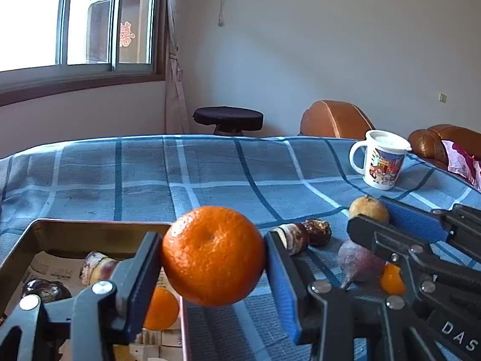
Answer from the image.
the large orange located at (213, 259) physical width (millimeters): 44
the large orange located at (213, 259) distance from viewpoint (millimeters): 97
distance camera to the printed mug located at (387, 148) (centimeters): 39.3
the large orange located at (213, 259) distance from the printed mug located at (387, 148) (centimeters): 44.3
